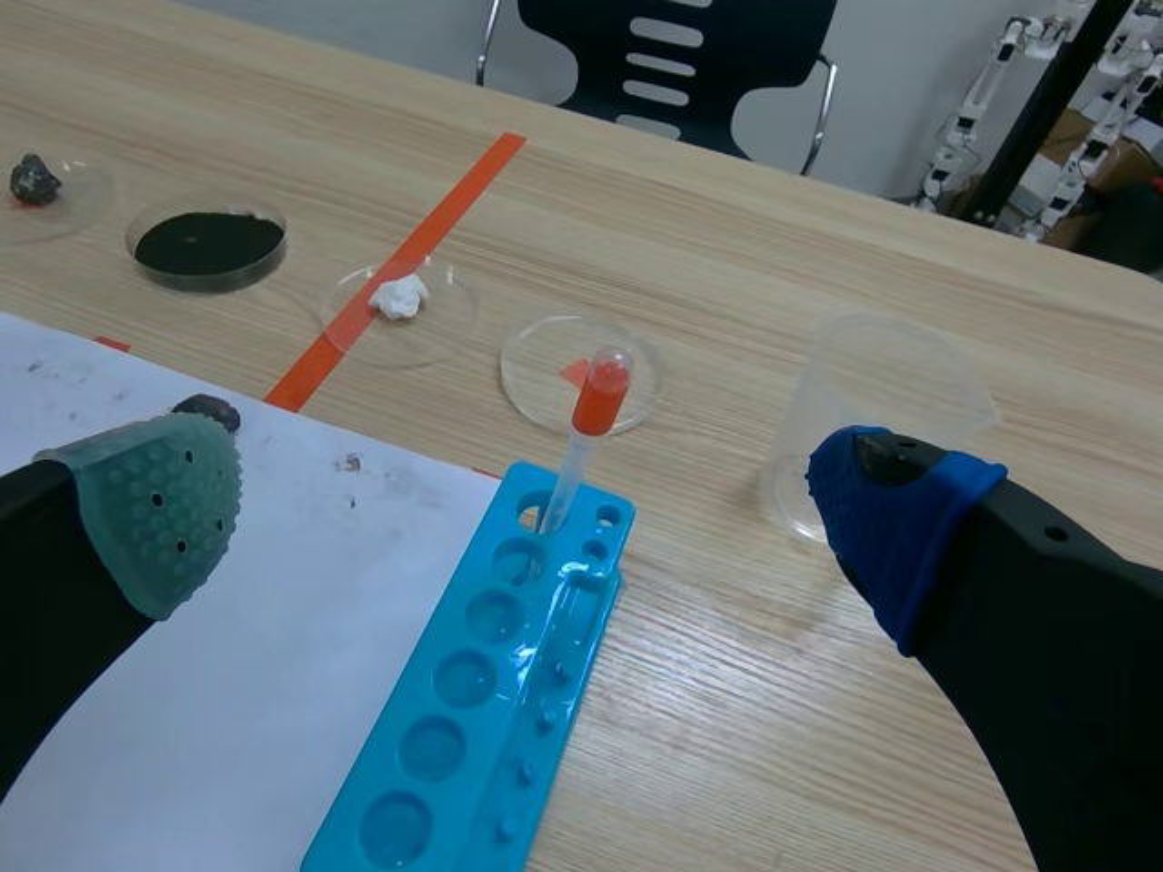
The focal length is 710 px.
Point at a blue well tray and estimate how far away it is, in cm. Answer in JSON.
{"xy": [457, 729], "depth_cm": 23.8}
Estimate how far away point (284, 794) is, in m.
0.249
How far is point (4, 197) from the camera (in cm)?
43.3
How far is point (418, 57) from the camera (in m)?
1.167
